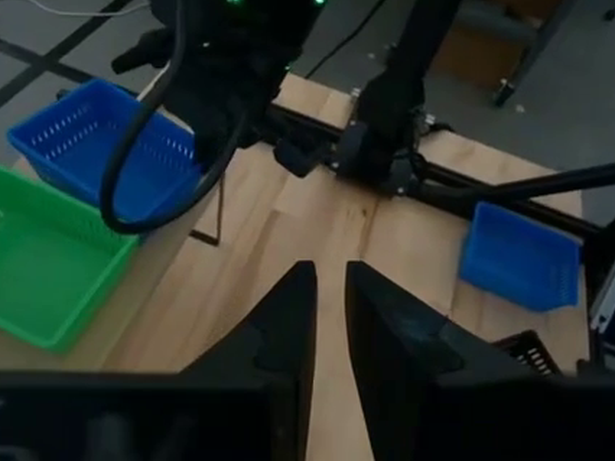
Please work out how wide the blue basket near (518,259) is. I need it in mm. Digits only. Answer: 159
I need to know which is nearer the camera, the blue basket near (518,259) or the black basket near (523,344). Answer: black basket
